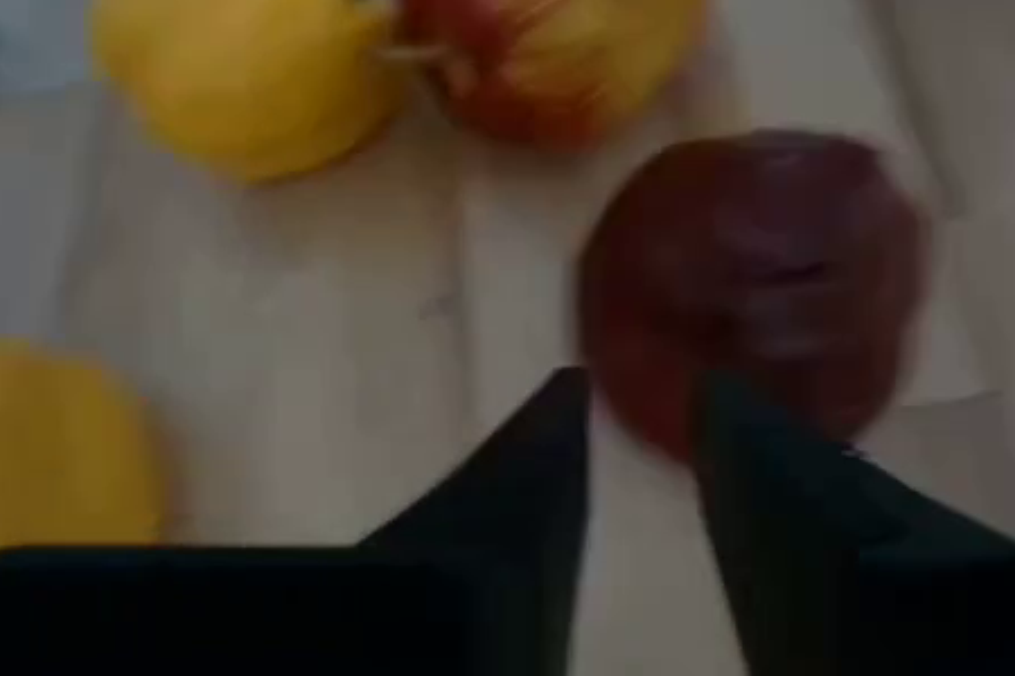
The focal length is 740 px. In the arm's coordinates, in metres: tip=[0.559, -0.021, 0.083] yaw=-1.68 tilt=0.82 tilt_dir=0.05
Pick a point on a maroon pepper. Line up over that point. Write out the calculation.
Maroon pepper: at (754, 294)
Going straight down, the gripper lands at: (664, 460)
Gap right in the picture ≈ 0.019 m
Gap up in the picture ≈ 0.022 m
Picture right, in the arm's axes = (cos(yaw), sin(yaw)) = (cos(-1.68), sin(-1.68)) = (-0.109, -0.994)
Picture up, in the arm's axes = (-sin(yaw), cos(yaw)) = (0.994, -0.109)
Move = gap right × picture right + gap up × picture up = 0.019 × (-0.109, -0.994) + 0.022 × (0.994, -0.109) = (0.020, -0.021) m
Goal = tip + move = (0.559, -0.021) + (0.020, -0.021) = (0.579, -0.042) m
Distance to move = √(0.020² + (-0.021)²) = 0.029 m
Lined up already (within 0.02 m)? 0.029 ≥ 0.02, so no
